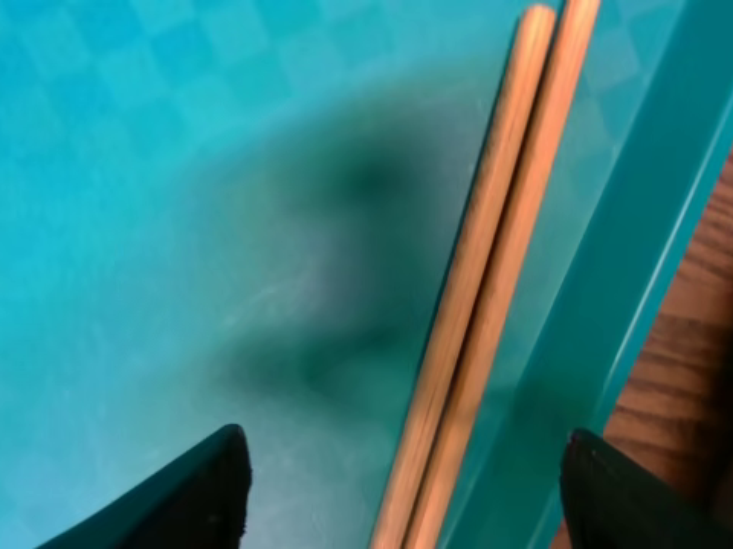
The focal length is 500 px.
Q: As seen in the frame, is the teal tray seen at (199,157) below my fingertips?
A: no
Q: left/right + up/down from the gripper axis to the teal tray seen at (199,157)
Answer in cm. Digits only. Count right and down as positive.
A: [-4.6, -4.8]
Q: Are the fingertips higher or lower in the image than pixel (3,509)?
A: higher
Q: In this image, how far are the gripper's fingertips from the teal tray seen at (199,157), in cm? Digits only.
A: 7.8
